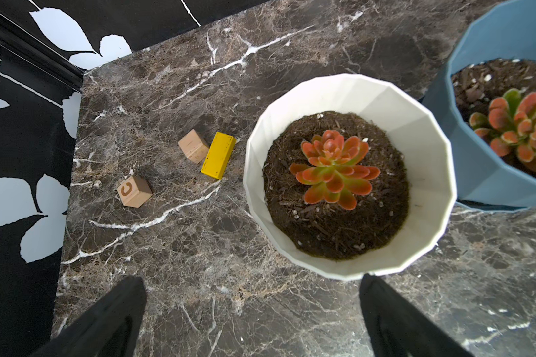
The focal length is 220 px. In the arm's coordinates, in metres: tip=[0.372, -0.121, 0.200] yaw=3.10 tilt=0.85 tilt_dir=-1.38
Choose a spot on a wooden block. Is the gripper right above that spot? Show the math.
Wooden block: pixel (134, 190)
Going straight down, the gripper lands at: (290, 260)
Error right in the picture ≈ -0.208 m
Error up in the picture ≈ 0.081 m
Picture right, in the arm's axes = (cos(yaw), sin(yaw)) = (cos(3.10), sin(3.10)) = (-0.999, 0.042)
Picture up, in the arm's axes = (-sin(yaw), cos(yaw)) = (-0.042, -0.999)
Move = error right × picture right + error up × picture up = -0.208 × (-0.999, 0.042) + 0.081 × (-0.042, -0.999) = (0.204, -0.090) m
Target = tip + move = (0.372, -0.121) + (0.204, -0.090) = (0.576, -0.211) m
Distance to move = √(0.204² + (-0.090)²) = 0.223 m
Lined up (within 0.02 m)? 0.223 ≥ 0.02, so no
